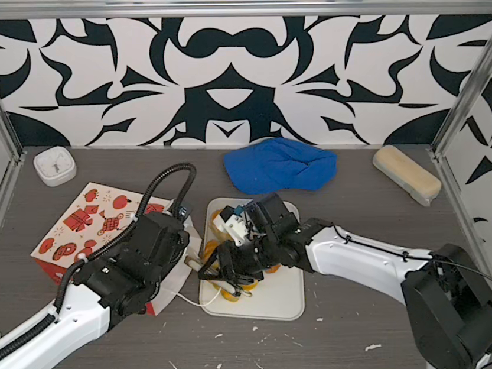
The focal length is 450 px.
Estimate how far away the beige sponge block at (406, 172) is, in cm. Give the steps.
Endpoints: (375, 148), (436, 196)
Actual span ≈ 18.7 cm
Span in the image = √((436 - 375)² + (196 - 148)²) = 78 px
Distance = focal length × actual span / span in the image = 450 × 18.7 / 78 = 107.9 cm
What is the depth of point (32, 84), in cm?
111.6
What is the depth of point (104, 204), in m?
0.958
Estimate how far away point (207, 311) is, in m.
0.922
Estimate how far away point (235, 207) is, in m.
0.880
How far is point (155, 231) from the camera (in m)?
0.598
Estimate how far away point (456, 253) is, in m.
0.530
